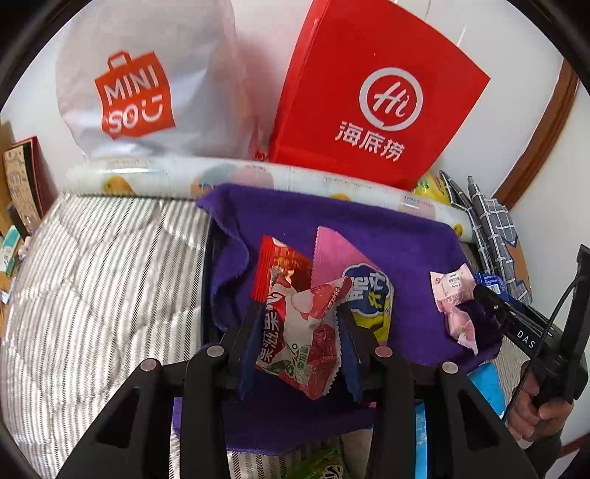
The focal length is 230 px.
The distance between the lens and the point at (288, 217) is 0.23 meters.
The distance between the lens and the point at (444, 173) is 0.41 meters.
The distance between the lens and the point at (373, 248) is 0.26 meters.
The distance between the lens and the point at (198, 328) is 0.15 meters.
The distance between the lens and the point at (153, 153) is 0.19 meters.
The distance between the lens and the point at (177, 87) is 0.14 meters.
